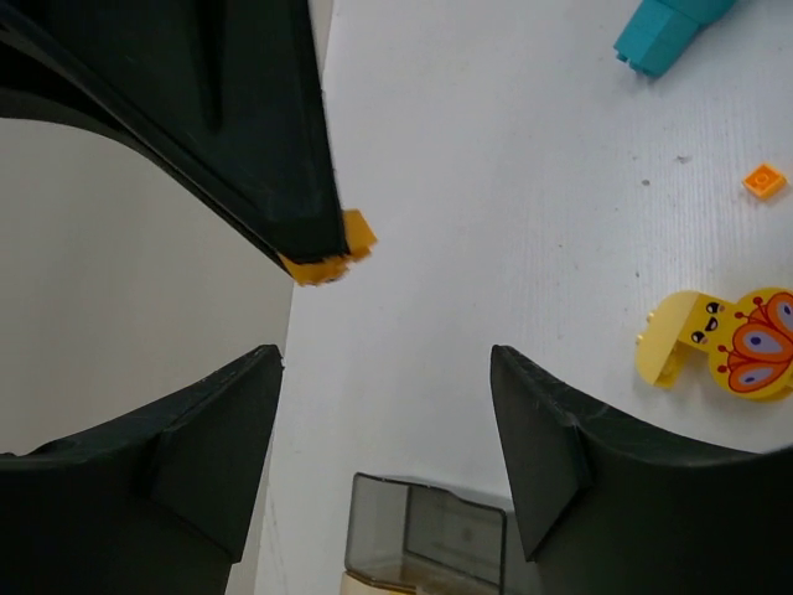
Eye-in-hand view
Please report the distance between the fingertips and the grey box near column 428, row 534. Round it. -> About 0.34 meters straight-line.
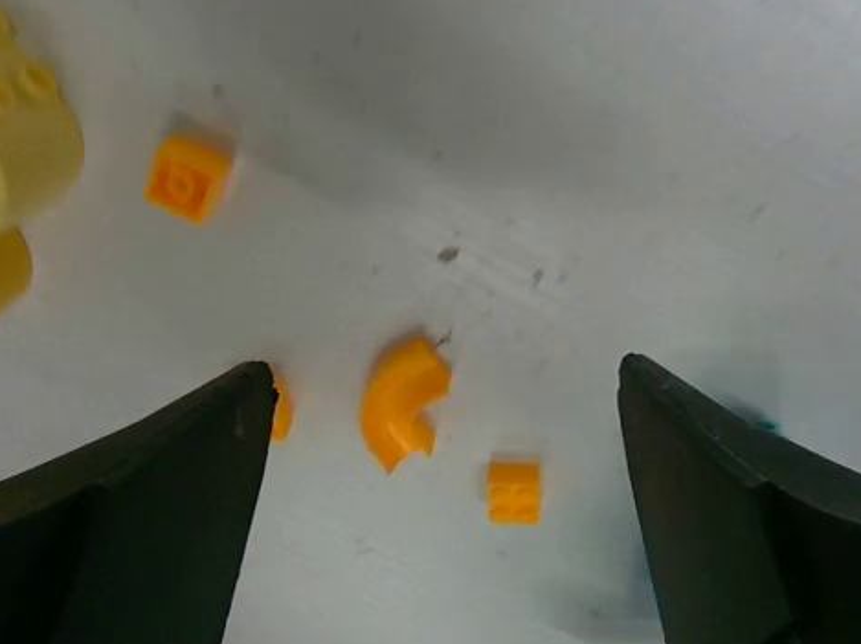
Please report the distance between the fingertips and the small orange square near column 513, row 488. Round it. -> About 0.09 meters straight-line.
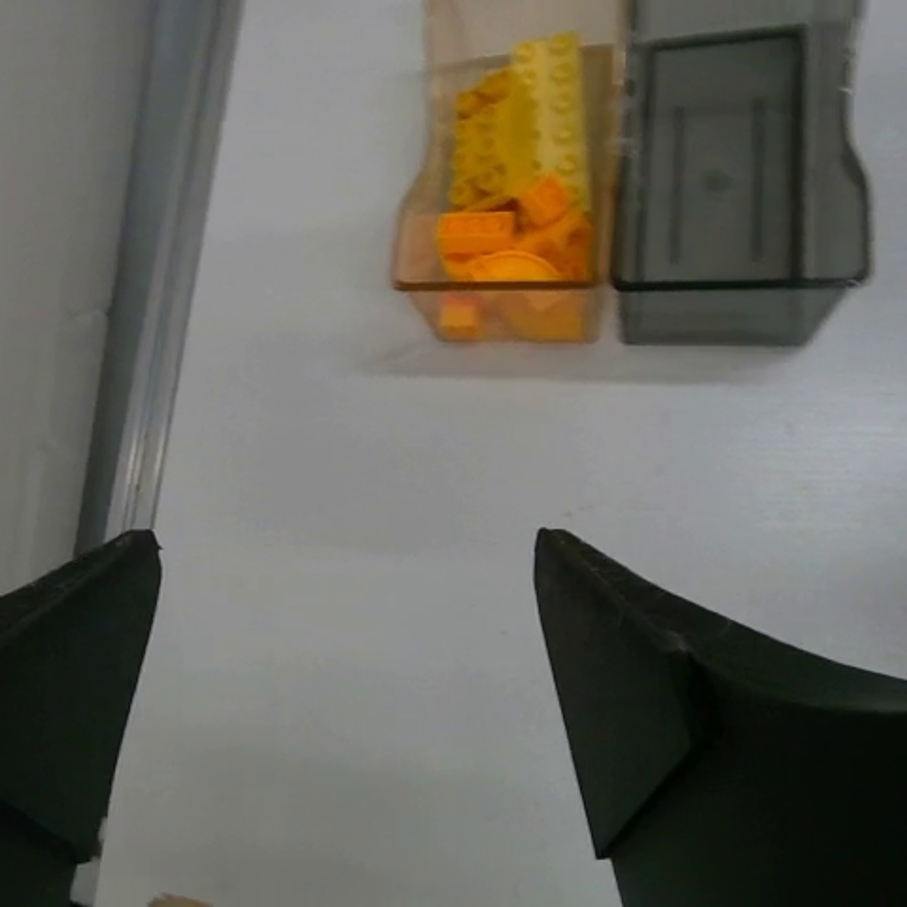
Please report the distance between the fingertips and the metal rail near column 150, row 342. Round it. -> About 0.33 meters straight-line.
